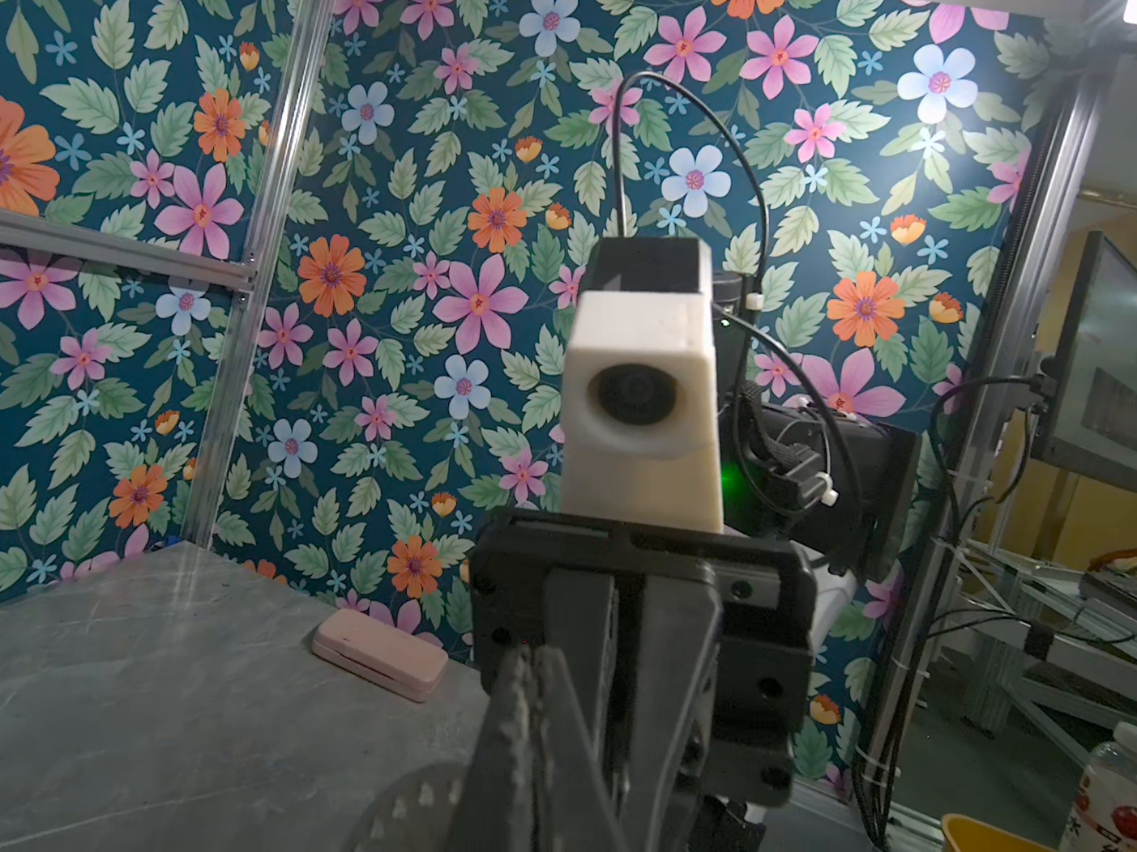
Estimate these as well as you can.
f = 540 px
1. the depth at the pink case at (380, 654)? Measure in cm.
66.3 cm
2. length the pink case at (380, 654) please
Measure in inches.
6.5 in
